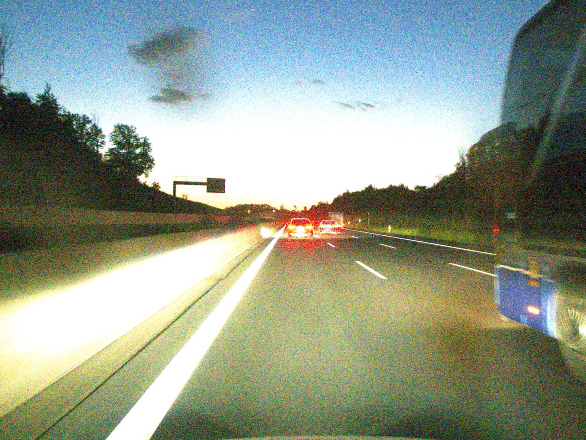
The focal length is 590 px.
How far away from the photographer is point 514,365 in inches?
248

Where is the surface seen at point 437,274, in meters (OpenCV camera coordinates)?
(4.18, 1.50, 17.10)

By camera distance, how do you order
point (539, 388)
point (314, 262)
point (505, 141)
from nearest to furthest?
1. point (539, 388)
2. point (505, 141)
3. point (314, 262)

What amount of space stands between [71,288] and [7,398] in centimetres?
201

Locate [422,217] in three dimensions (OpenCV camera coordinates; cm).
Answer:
(1703, -24, 7716)

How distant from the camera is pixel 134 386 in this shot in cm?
539

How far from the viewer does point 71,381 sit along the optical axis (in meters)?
5.65

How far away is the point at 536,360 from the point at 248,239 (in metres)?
27.2

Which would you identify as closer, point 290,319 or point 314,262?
point 290,319

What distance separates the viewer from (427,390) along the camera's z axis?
537cm

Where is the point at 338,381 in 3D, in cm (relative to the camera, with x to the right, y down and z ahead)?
(43, 147, 565)

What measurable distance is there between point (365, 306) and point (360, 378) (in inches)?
200

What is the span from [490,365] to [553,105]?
9.01ft

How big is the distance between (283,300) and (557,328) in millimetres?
6061

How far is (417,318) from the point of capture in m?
9.28

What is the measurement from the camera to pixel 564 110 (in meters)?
6.10

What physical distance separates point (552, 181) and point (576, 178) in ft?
1.73

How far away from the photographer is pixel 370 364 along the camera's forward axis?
632 cm

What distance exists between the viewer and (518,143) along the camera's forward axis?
23.5 ft

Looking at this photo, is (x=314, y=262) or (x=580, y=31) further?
(x=314, y=262)

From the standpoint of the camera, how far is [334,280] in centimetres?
1517

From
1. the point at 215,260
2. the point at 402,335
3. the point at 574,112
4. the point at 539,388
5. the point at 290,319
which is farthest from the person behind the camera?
the point at 215,260

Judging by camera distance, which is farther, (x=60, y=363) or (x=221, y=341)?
(x=221, y=341)
